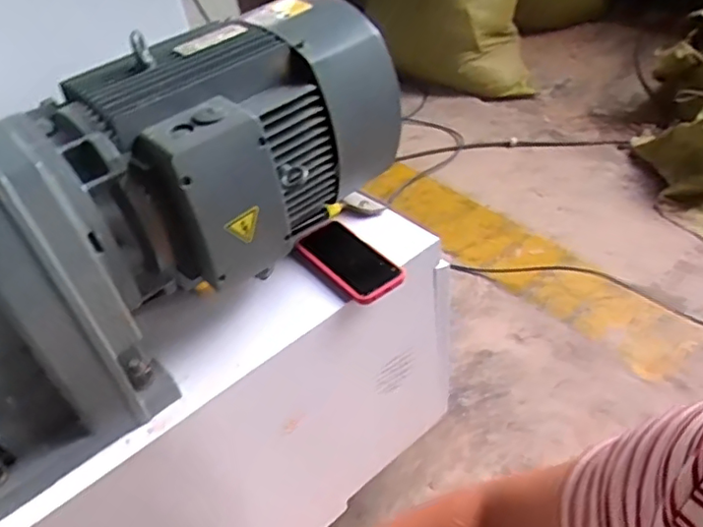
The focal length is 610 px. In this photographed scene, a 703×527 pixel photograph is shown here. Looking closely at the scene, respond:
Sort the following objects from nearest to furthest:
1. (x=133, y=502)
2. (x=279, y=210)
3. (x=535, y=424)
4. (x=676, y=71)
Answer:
1. (x=279, y=210)
2. (x=133, y=502)
3. (x=535, y=424)
4. (x=676, y=71)

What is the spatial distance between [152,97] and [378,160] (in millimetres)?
373

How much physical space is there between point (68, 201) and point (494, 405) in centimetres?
114.4

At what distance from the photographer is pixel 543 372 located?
1.525 meters

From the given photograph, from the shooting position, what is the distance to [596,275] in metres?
1.679

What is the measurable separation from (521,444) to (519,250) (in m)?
0.782

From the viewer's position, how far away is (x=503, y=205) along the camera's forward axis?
2.211 meters

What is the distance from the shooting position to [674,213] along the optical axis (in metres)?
1.945

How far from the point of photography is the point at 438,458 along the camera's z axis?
1.345m

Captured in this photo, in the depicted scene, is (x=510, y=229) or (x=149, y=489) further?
(x=510, y=229)

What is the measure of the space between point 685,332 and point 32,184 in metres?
1.558

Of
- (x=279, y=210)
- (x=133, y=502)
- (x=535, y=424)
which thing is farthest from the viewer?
(x=535, y=424)

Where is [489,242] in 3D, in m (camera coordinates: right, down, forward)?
(0.466, -0.071, 2.049)

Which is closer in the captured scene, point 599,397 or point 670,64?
point 599,397

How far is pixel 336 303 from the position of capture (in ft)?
2.773

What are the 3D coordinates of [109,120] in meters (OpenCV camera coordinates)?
(-0.251, -0.149, 0.632)

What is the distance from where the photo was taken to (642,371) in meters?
1.497

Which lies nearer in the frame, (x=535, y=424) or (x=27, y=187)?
(x=27, y=187)

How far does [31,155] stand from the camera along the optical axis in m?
0.583

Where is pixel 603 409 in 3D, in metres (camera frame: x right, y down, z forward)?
(0.577, 0.336, 1.396)

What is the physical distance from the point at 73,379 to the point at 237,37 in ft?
1.480

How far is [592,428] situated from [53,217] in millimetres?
1225

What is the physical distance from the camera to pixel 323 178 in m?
0.811
